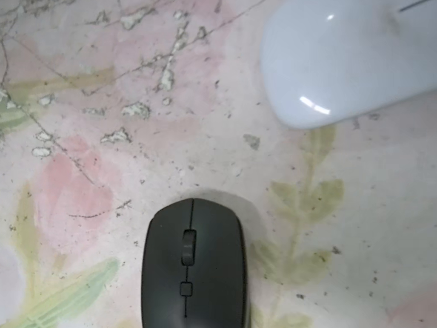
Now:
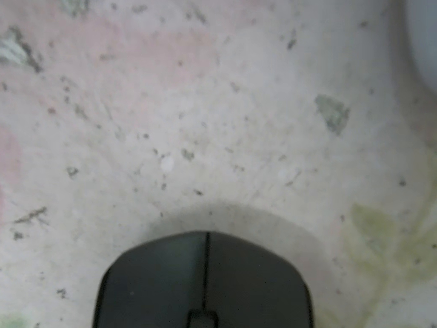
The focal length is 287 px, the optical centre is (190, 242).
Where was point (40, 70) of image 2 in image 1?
[131, 141]
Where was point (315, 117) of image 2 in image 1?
[244, 144]
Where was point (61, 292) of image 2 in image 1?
[136, 243]
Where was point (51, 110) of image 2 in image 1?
[134, 156]
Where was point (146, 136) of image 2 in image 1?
[172, 162]
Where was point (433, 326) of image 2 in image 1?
[334, 248]
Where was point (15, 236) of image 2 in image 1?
[117, 215]
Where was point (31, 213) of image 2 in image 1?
[124, 203]
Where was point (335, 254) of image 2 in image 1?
[268, 209]
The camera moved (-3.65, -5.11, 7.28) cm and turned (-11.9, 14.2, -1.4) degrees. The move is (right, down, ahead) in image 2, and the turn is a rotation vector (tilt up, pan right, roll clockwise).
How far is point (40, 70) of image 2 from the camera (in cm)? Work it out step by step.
In image 1: (131, 141)
Lens distortion: small, but non-square pixels can throw off triangulation
Depth by eye ≈ 7.0 cm
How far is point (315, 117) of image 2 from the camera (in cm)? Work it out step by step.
In image 1: (244, 144)
Lens distortion: small, but non-square pixels can throw off triangulation
Depth by eye ≈ 6.9 cm
